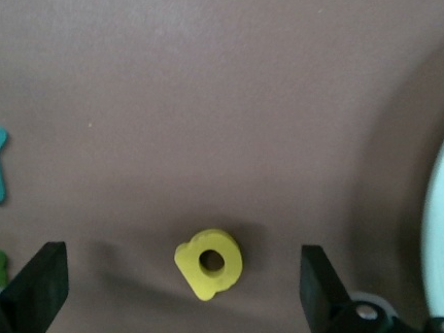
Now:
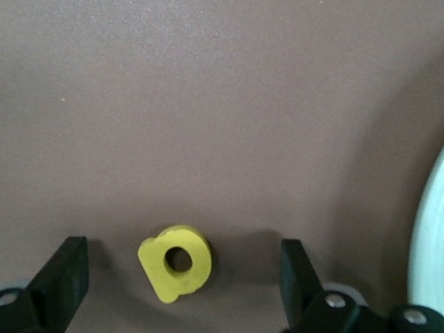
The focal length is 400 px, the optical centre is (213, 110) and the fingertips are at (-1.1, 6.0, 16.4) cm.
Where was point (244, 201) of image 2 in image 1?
[266, 202]
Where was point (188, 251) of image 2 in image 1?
[220, 253]
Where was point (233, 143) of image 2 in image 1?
[250, 150]
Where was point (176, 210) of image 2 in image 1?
[205, 216]
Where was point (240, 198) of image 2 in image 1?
[262, 199]
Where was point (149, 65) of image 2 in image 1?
[166, 85]
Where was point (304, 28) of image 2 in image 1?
[306, 36]
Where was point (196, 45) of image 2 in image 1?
[207, 63]
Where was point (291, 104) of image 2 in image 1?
[300, 109]
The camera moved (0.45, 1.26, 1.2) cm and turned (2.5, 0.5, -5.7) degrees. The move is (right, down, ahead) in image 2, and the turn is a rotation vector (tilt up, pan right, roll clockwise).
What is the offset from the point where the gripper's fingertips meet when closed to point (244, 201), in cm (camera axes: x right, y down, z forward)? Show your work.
Same point in image 1: (266, 202)
Lens distortion: small
With the camera's turn undone = (266, 202) rotated by (-2.5, -0.5, 5.7) degrees = (253, 225)
Shift in y = 225 − 201 = 24 px
Pixels from centre = 225 − 110 = 115 px
Depth = (focal length × move down − pixels from centre × move ahead) / shift = (400 × 1.26 − 115 × 1.2) / 24 = (504 − 138) / 24 = 366 / 24 = 15.2 cm
Right of the camera = (x − centre x) × depth / focal length = (244 − 213) × 15.2 / 400 = 1.2 cm
Down from the camera = (y − centre y) × depth / focal length = (201 − 110) × 15.2 / 400 = 3.5 cm
Offset = (right, down, depth) − fingertips = (1.2, 3.5, 15.2) − (-1.1, 6.0, 16.4) = (2.3, -2.5, -1.2) cm
Between the fingers? no
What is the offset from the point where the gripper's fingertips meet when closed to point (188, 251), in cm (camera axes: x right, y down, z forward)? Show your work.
Same point in image 1: (220, 253)
Lens distortion: small
With the camera's turn undone = (220, 253) rotated by (-2.5, -0.5, 5.7) degrees = (201, 273)
Shift in y = 273 − 251 = 22 px
Pixels from centre = 273 − 110 = 163 px
Depth = (focal length × move down − pixels from centre × move ahead) / shift = (400 × 1.26 − 163 × 1.2) / 22 = (504 − 195.6) / 22 = 308.4 / 22 = 14.0 cm
Right of the camera = (x − centre x) × depth / focal length = (188 − 213) × 14.0 / 400 = -0.9 cm
Down from the camera = (y − centre y) × depth / focal length = (251 − 110) × 14.0 / 400 = 4.9 cm
Offset = (right, down, depth) − fingertips = (-0.9, 4.9, 14.0) − (-1.1, 6.0, 16.4) = (0.2, -1.1, -2.4) cm
Between the fingers? maybe
